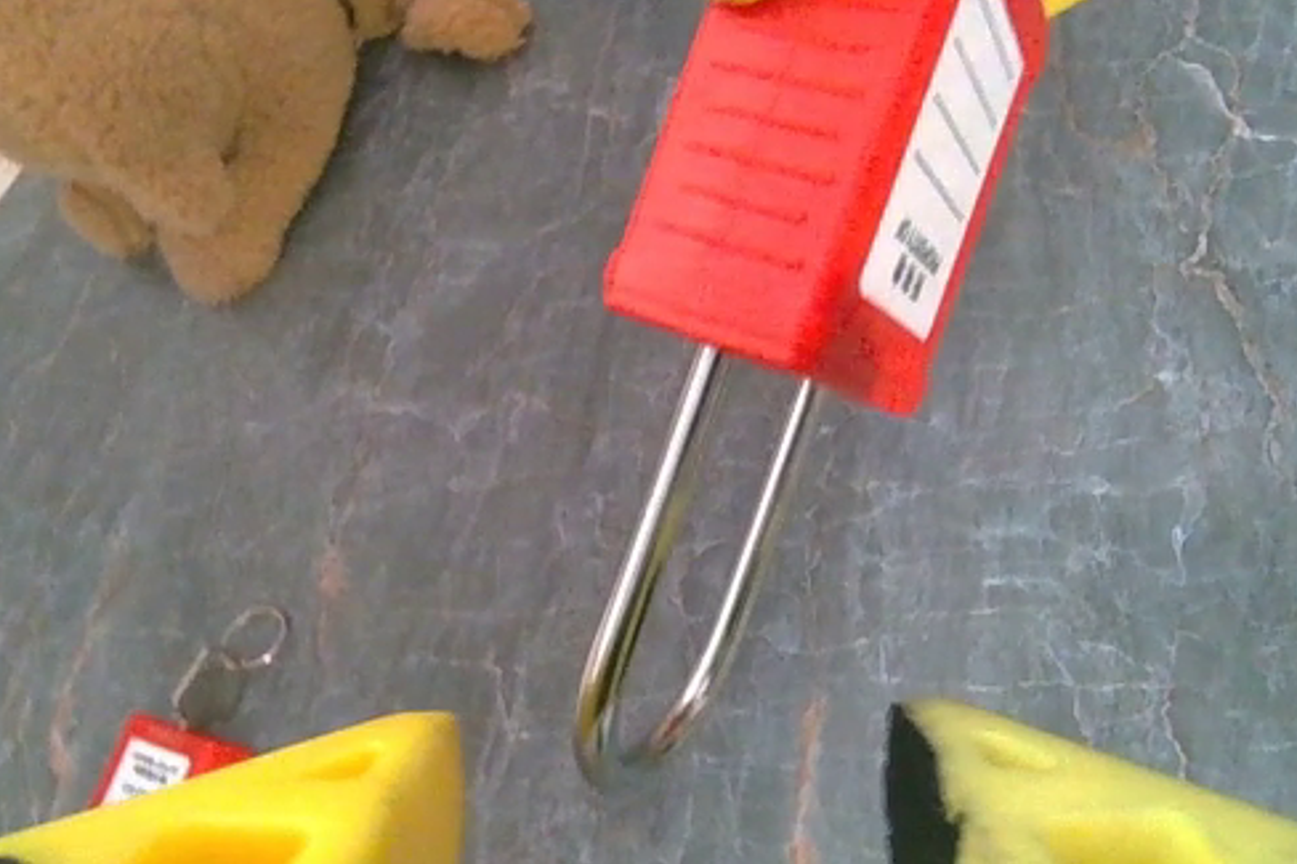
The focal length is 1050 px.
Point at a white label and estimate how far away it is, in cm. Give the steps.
Pixel: (976, 78)
Edges: (891, 318), (1004, 0)
Span in the image = √((1004 − 891)² + (318 − 0)²) = 337 px
Real span ≈ 3.0 cm
Distance from the camera = focal length × real span ÷ span in the image = 1050 × 3.0 ÷ 337 = 9.3 cm
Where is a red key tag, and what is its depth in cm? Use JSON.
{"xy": [163, 753], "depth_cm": 30.8}
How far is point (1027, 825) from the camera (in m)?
0.069
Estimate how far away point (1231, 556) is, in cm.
24.4
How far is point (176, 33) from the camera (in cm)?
36.6
